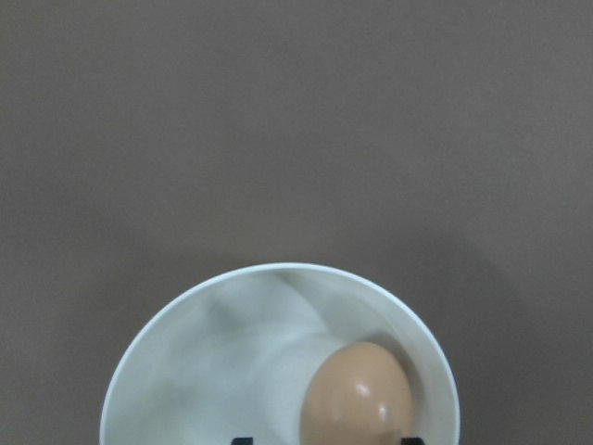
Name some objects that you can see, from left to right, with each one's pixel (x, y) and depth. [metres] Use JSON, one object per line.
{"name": "white bowl", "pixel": [237, 353], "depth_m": 0.183}
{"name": "brown egg", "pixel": [360, 394], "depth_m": 0.153}

